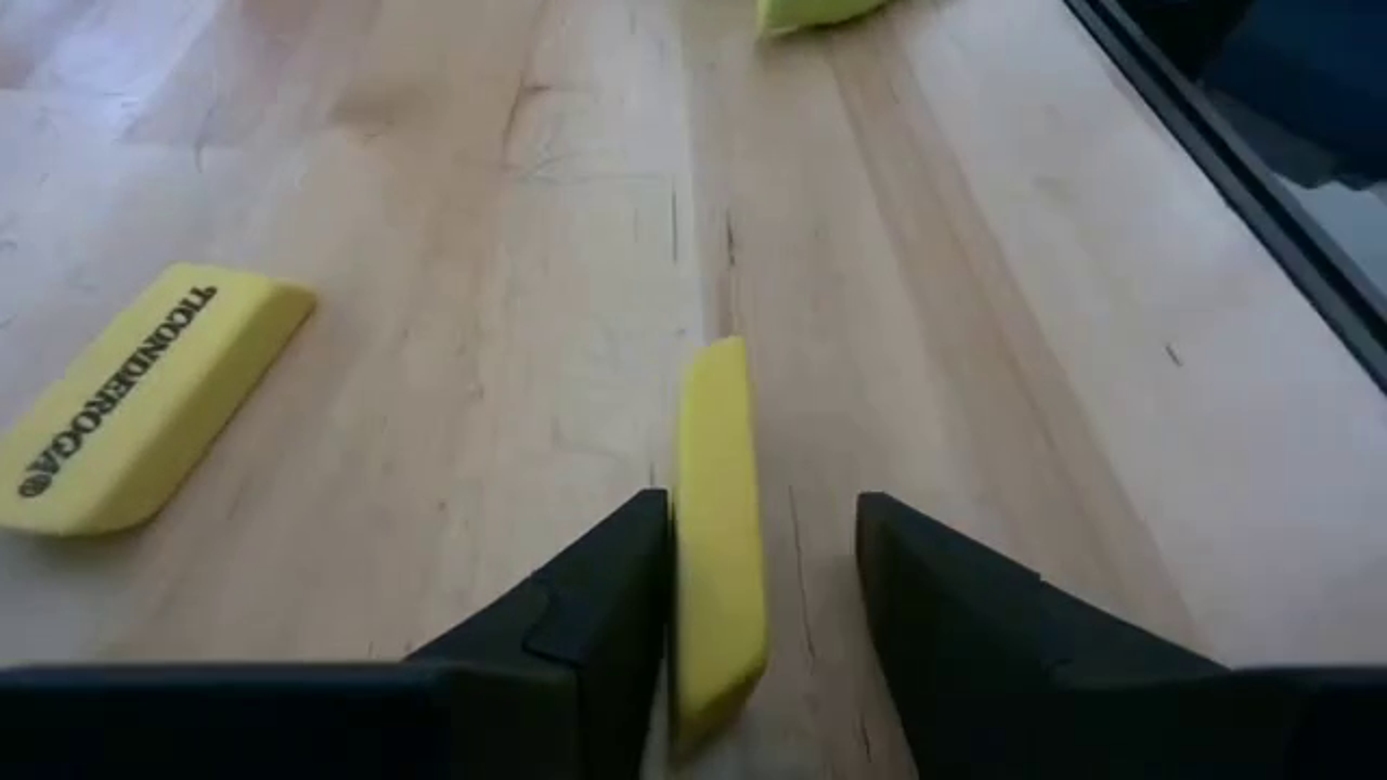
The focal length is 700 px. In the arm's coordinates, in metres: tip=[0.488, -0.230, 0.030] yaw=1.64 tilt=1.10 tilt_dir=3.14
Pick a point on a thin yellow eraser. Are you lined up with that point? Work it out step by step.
Thin yellow eraser: at (720, 609)
Going straight down, the gripper lands at: (757, 537)
Gap right in the image ~ -0.010 m
Gap up in the image ~ -0.021 m
Image right, in the arm's axes = (cos(yaw), sin(yaw)) = (cos(1.64), sin(1.64)) = (-0.069, 0.998)
Image up, in the arm's axes = (-sin(yaw), cos(yaw)) = (-0.998, -0.069)
Move = gap right * image right + gap up * image up = -0.010 * (-0.069, 0.998) + (-0.021) * (-0.998, -0.069) = (0.022, -0.009) m
New position = tip + move = (0.488, -0.230) + (0.022, -0.009) = (0.510, -0.239) m
Length of the move = sqrt(0.022**2 + (-0.009)**2) = 0.024 m
Lined up (within 0.02 m)? 0.024 >= 0.02, so no
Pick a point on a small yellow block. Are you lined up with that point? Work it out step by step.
Small yellow block: at (102, 447)
Going straight down, the gripper lands at: (757, 537)
Gap right in the image ~ -0.099 m
Gap up in the image ~ 0.004 m
Image right, in the arm's axes = (cos(yaw), sin(yaw)) = (cos(1.64), sin(1.64)) = (-0.069, 0.998)
Image up, in the arm's axes = (-sin(yaw), cos(yaw)) = (-0.998, -0.069)
Move = gap right * image right + gap up * image up = -0.099 * (-0.069, 0.998) + 0.004 * (-0.998, -0.069) = (0.003, -0.099) m
New position = tip + move = (0.488, -0.230) + (0.003, -0.099) = (0.491, -0.329) m
Length of the move = sqrt(0.003**2 + (-0.099)**2) = 0.099 m
Lined up (within 0.02 m)? 0.099 >= 0.02, so no
